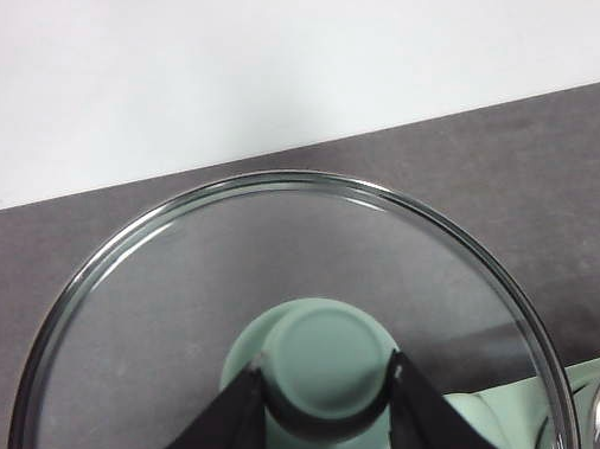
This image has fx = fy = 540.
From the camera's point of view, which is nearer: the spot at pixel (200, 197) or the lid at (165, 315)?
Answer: That would be the spot at pixel (200, 197).
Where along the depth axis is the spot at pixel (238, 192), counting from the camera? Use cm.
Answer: 18.3 cm or so.
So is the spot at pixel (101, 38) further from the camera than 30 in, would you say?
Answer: no
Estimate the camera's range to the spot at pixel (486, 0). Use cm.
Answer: Looks like 50.7 cm.
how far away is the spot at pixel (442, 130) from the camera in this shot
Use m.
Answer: Roughly 0.610 m from the viewpoint.
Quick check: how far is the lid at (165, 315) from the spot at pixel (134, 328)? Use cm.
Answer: 2.6 cm or so.
